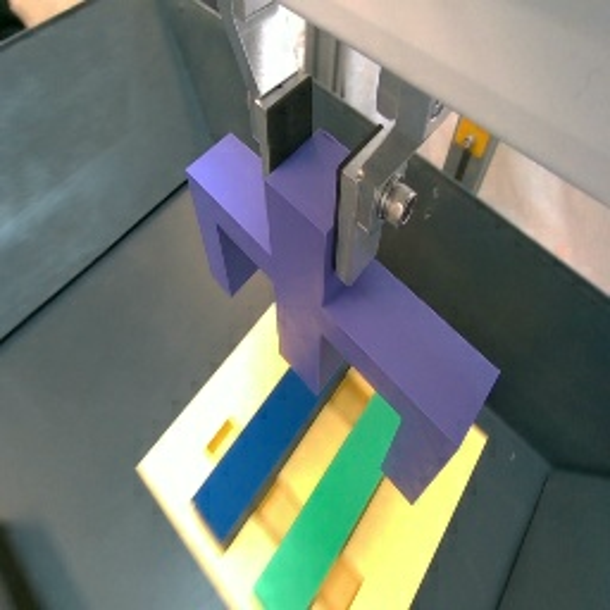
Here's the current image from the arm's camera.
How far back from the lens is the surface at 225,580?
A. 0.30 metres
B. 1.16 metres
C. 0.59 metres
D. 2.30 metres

A

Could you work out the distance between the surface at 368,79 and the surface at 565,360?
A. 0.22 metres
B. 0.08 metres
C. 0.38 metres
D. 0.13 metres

C

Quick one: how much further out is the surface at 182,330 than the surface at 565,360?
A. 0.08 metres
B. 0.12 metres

B

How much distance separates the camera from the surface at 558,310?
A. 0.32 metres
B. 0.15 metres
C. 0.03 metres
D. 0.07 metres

A

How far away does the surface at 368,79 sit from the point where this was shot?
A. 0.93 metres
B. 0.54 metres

B

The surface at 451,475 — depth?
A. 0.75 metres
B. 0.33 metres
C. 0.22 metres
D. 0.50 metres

B

